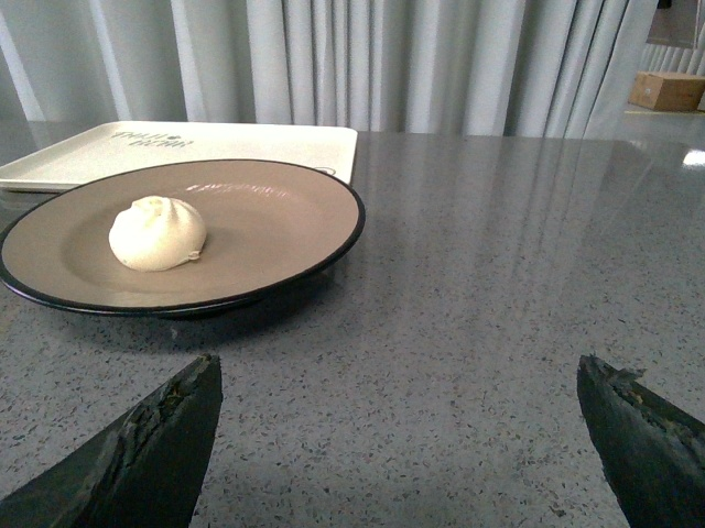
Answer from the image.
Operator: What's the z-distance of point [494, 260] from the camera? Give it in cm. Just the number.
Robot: 34.6
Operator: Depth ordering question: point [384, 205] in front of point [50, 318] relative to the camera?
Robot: no
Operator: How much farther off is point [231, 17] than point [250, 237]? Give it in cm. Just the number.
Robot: 32.7
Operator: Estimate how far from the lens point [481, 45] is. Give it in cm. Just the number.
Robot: 65.2
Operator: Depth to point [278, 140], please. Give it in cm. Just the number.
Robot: 63.0
